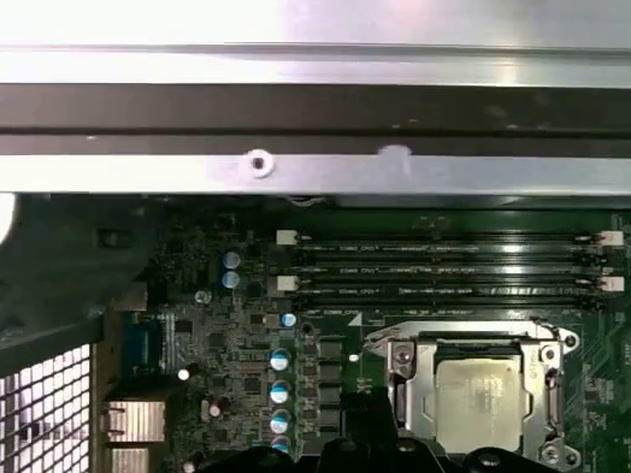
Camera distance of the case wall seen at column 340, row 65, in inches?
10.1 inches.

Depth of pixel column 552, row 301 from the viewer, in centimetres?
22.3 centimetres.

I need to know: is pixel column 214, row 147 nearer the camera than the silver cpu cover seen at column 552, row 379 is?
Yes.

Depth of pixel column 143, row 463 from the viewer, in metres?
0.201 metres.

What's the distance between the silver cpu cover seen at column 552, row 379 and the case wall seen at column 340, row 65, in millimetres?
191 millimetres.

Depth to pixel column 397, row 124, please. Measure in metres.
0.079 metres.

